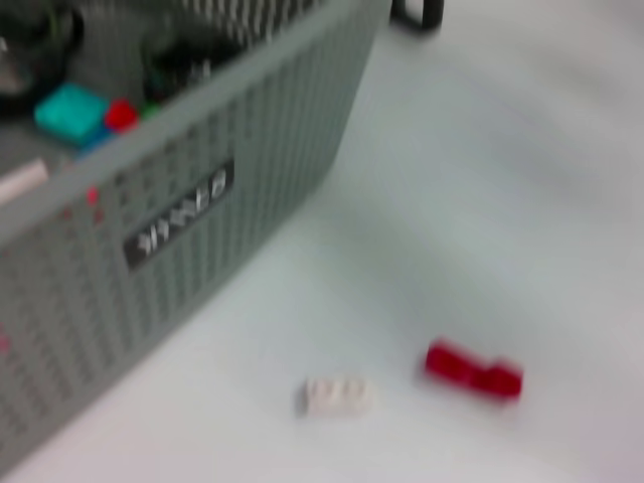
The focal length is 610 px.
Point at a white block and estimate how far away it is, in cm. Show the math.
Position in the image: (337, 393)
Edges: (340, 377), (340, 415)
Apparent size = 415 − 377 = 38 px
True size ≈ 1.8 cm
Depth = focal length × true size / apparent size = 610 × 1.8 / 38 = 28.9 cm
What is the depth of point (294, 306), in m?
0.328
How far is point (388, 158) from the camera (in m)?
0.406
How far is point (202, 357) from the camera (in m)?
0.304
